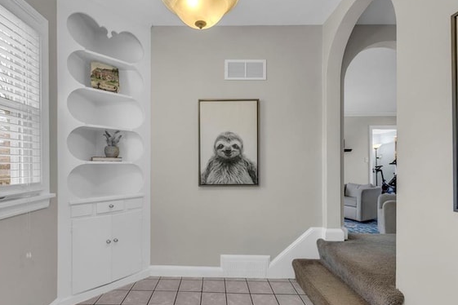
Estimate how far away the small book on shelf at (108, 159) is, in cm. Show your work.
Edges: (90, 158), (122, 159)
Real span ≈ 30.0 cm
Span in the image = √((122 − 90)² + (159 − 158)²) = 32 px
Focal length ≈ 240 px
Depth = focal length × real span / span in the image = 240 × 30.0 / 32 = 225.0 cm
